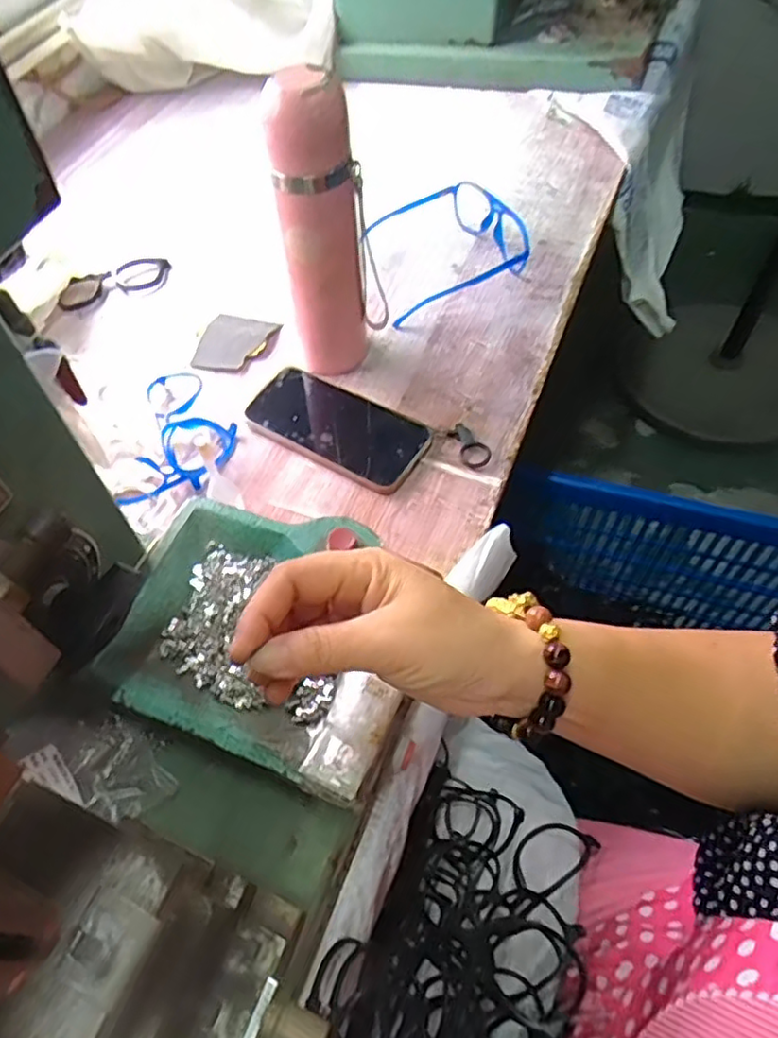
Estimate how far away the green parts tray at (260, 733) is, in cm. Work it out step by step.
Edges: (141, 584), (400, 704)
True span parallel to the image plane ≈ 17.7 cm
Apparent span = √((400 − 141)² + (704 − 584)²) = 285 px
Focal length ≈ 650 px
Depth = focal length × true span ÷ apparent span = 650 × 17.7 ÷ 285 = 40.4 cm
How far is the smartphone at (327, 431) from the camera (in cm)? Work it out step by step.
Edges: (261, 390), (416, 467)
True span parallel to the image plane ≈ 15.1 cm
Apparent span = √((416 − 261)² + (467 − 390)²) = 173 px
Depth = focal length × true span ÷ apparent span = 650 × 15.1 ÷ 173 = 56.7 cm
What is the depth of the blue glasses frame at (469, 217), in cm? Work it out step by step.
Edges: (369, 322), (531, 250)
True span parallel to the image plane ≈ 17.8 cm
Apparent span = √((531 − 369)² + (322 − 250)²) = 177 px
Depth = focal length × true span ÷ apparent span = 650 × 17.8 ÷ 177 = 65.4 cm
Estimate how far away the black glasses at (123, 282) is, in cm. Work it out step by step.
Edges: (58, 299), (172, 269)
True span parallel to the image plane ≈ 13.2 cm
Apparent span = √((172 − 58)² + (299 − 269)²) = 118 px
Depth = focal length × true span ÷ apparent span = 650 × 13.2 ÷ 118 = 72.7 cm
